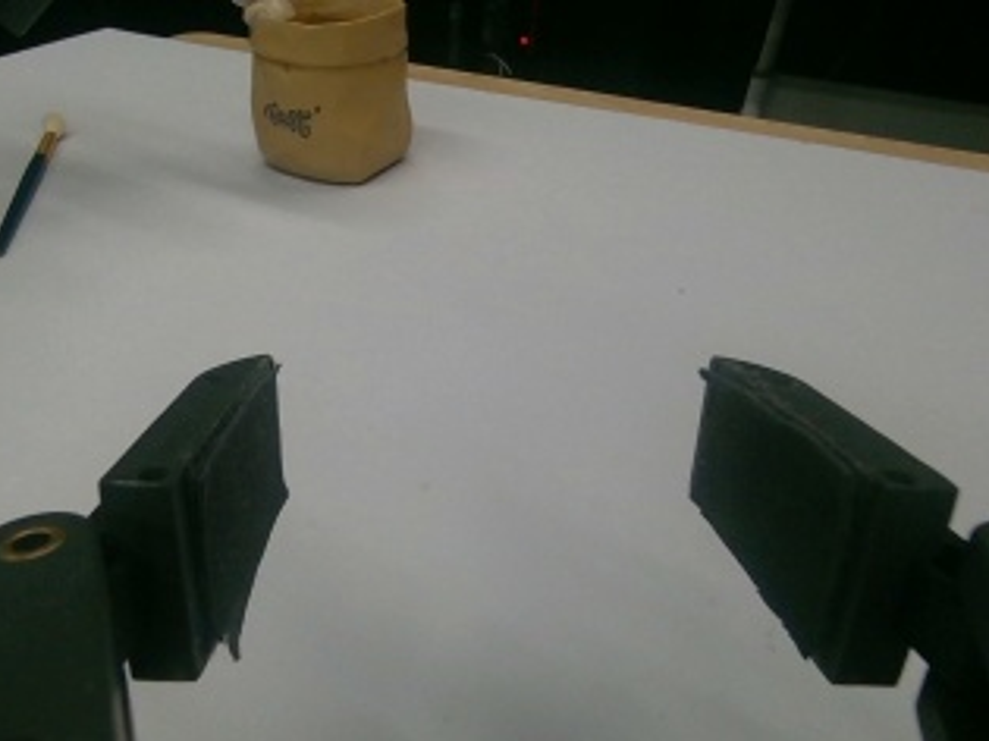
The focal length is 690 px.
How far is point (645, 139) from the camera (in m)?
0.394
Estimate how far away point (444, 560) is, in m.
0.175
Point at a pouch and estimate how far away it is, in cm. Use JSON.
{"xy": [331, 98], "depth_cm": 32.2}
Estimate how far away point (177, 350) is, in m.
0.247
